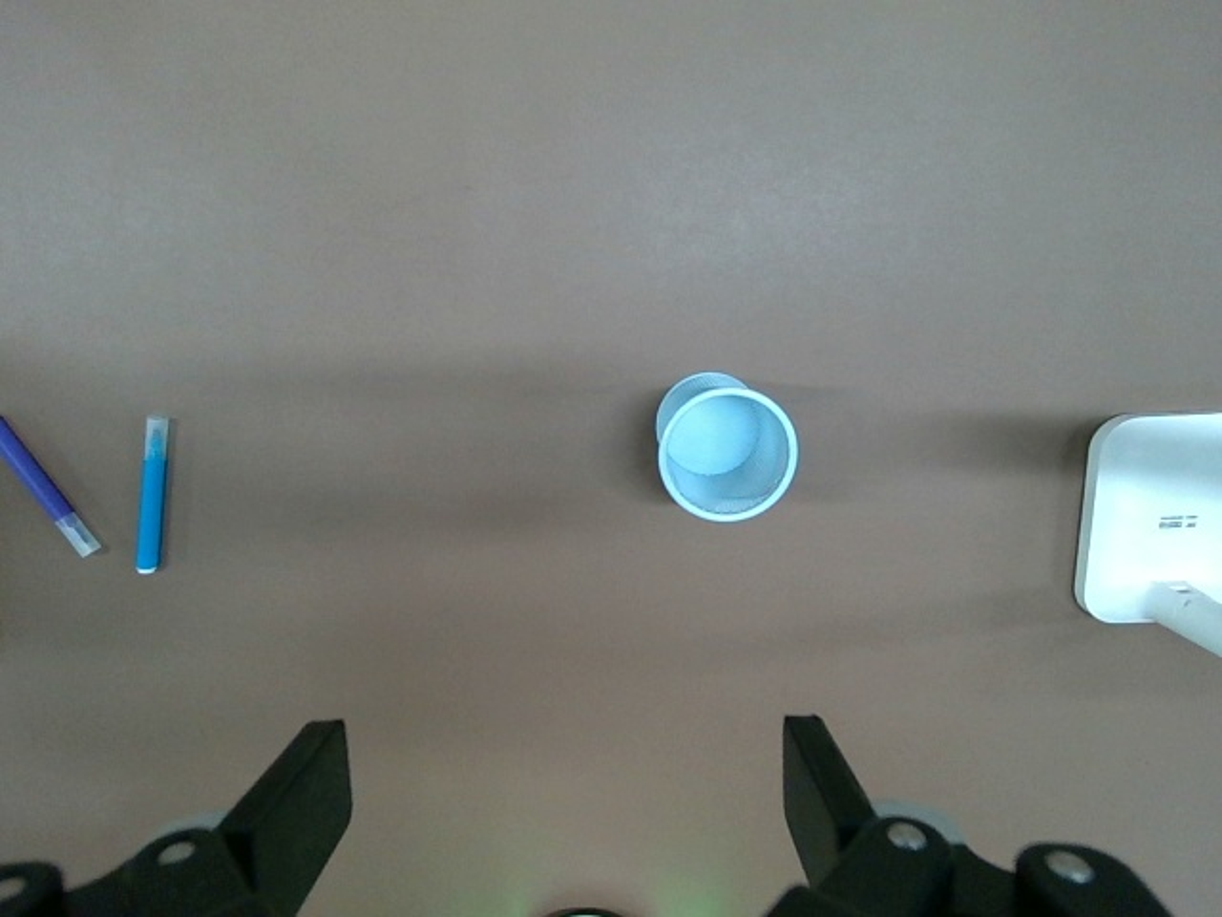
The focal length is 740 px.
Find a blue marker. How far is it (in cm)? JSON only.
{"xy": [149, 495], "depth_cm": 58.4}
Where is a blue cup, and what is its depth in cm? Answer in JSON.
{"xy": [726, 447], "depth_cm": 57.3}
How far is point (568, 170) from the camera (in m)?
0.531
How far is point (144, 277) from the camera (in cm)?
55.4
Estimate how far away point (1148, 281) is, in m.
0.543
